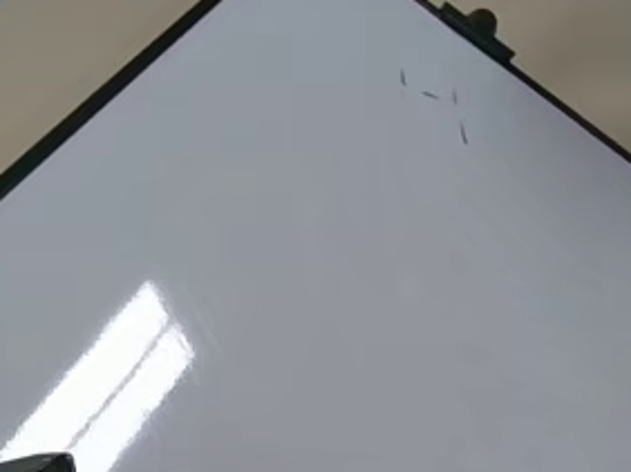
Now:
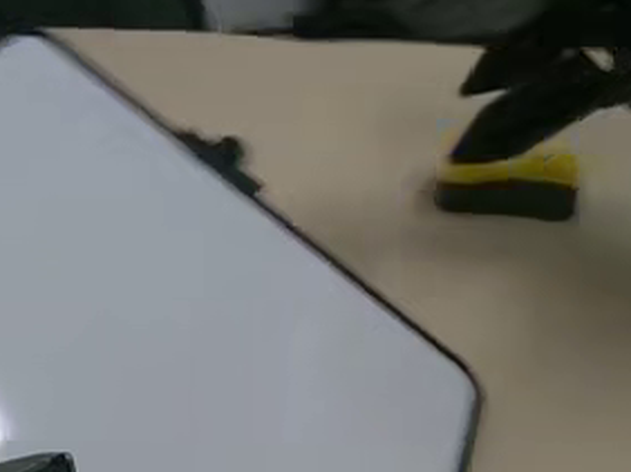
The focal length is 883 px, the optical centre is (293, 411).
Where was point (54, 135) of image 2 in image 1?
[331, 21]
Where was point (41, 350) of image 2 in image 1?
[343, 201]
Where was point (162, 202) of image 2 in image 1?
[425, 76]
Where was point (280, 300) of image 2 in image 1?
[534, 160]
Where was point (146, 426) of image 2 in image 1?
[433, 264]
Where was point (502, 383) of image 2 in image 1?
out of view
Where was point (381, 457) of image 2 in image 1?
out of view
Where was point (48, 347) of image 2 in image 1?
[348, 199]
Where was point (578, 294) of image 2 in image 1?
out of view
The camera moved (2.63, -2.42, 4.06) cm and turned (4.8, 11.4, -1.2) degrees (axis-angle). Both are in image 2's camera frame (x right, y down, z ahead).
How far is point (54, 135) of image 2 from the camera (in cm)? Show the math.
Same point in image 1: (331, 21)
Lens distortion: small
With the camera's turn undone = (331, 21) rotated by (-4.8, -11.4, 1.2) degrees = (163, 102)
Parallax in x = 163 - 54 = 109 px
Pixels from centre = 163 - 293 = -130 px
Depth = (focal length · move right - pixels from centre · move ahead) / parallax = (883 · 2.63 - (-130) · 4.06) / 109 = (2322.29 - (-527.8)) / 109 = 2850.09 / 109 = 26.1 cm
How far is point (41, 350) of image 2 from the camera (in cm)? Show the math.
Same point in image 1: (343, 201)
Lens distortion: small
With the camera's turn undone = (343, 201) rotated by (-4.8, -11.4, 1.2) degrees = (171, 276)
Parallax in x = 171 - 41 = 130 px
Pixels from centre = 171 - 293 = -122 px
Depth = (focal length · move right - pixels from centre · move ahead) / parallax = (883 · 2.63 - (-122) · 4.06) / 130 = (2322.29 - (-495.32)) / 130 = 2817.61 / 130 = 21.7 cm
